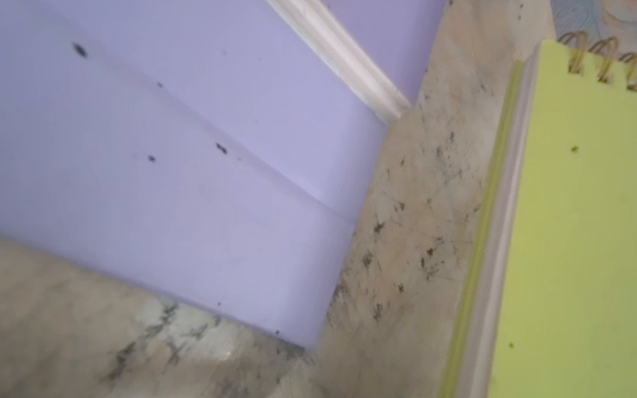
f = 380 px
Input: How far from the camera would you say the spot at x=610, y=255 is (cm)?
Output: 11
Input: Need to know the nearer one: the spot at x=300, y=388 or the spot at x=212, y=224.
Output: spot at x=212, y=224
Input: Guess how far the spot at x=221, y=16 is from the lens. [cm]
Output: 9
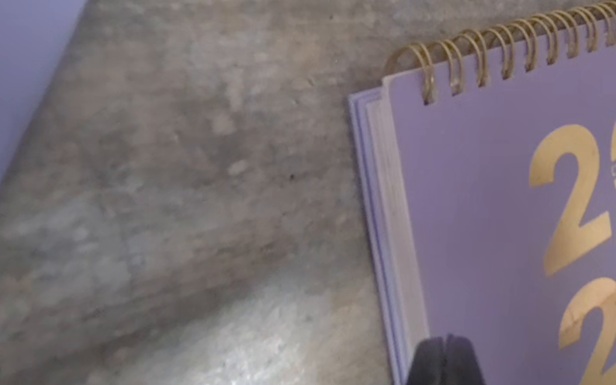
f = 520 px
Input: How far from the camera would you say the spot at x=36, y=57 is (cm)?
Output: 10
Input: Guess how far the spot at x=430, y=16 is from the lens. [cm]
Output: 13
